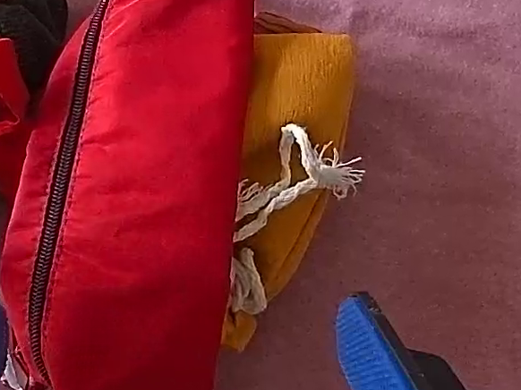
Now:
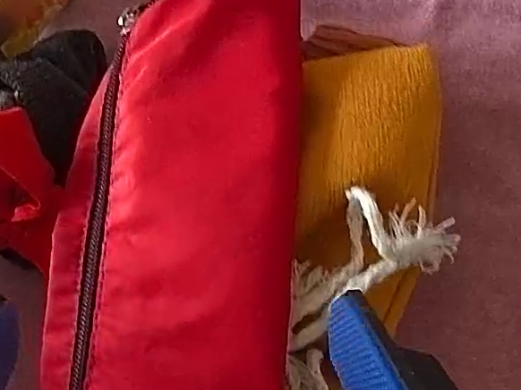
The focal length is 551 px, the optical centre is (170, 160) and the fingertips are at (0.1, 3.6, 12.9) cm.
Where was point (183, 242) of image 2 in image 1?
[150, 154]
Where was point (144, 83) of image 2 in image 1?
[127, 29]
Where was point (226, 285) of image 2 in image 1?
[184, 189]
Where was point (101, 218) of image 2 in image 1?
[75, 134]
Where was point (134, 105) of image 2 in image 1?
[116, 46]
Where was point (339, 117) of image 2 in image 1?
[280, 74]
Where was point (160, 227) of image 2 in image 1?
[132, 141]
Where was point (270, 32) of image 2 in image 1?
[234, 5]
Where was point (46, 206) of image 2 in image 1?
[22, 122]
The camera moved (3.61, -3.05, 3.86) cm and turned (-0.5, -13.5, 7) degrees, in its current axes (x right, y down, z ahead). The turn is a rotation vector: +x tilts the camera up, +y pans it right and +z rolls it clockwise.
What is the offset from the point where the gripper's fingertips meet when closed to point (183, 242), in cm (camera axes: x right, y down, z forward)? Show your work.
Match in image 1: (150, 154)
Lens distortion: small
Without the rotation = (150, 154) rotated by (0.5, 13.5, -7) degrees = (280, 143)
Disparity in y = 143 − 242 = -99 px
Pixels from centre = 143 − 160 = -17 px
Depth = (focal length × move down − pixels from centre × move ahead) ÷ disparity = (551 × (-3.05) − (-17) × 3.86) ÷ (-99) = (-1680.55 − (-65.62)) ÷ (-99) = -1614.93 ÷ (-99) = 16.3 cm
Right of the camera = (x − centre x) × depth ÷ focal length = (183 − 170) × 16.3 ÷ 551 = 0.4 cm
Down from the camera = (y − centre y) × depth ÷ focal length = (242 − 160) × 16.3 ÷ 551 = 2.4 cm
From the fingertips = (right, down, depth) − fingertips = (0.4, 2.4, 16.3) − (0.1, 3.6, 12.9) = (0.3, -1.2, 3.4) cm
Between the fingers? no
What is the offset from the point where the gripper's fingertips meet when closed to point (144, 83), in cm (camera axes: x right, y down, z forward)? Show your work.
Match in image 1: (127, 29)
Lens distortion: small
Without the rotation = (127, 29) rotated by (0.5, 13.5, -7) degrees = (241, 21)
Disparity in x = 241 − 144 = 97 px
Pixels from centre = 241 − 170 = 71 px
Depth = (focal length × move right − pixels from centre × move ahead) ÷ disparity = (551 × 3.61 − 71 × 3.86) ÷ 97 = (1989.11 − 274.06) ÷ 97 = 1715.05 ÷ 97 = 17.7 cm
Right of the camera = (x − centre x) × depth ÷ focal length = (144 − 170) × 17.7 ÷ 551 = -0.8 cm
Down from the camera = (y − centre y) × depth ÷ focal length = (83 − 160) × 17.7 ÷ 551 = -2.5 cm
From the fingertips = (right, down, depth) − fingertips = (-0.8, -2.5, 17.7) − (0.1, 3.6, 12.9) = (-0.9, -6.1, 4.8) cm
Between the fingers? no
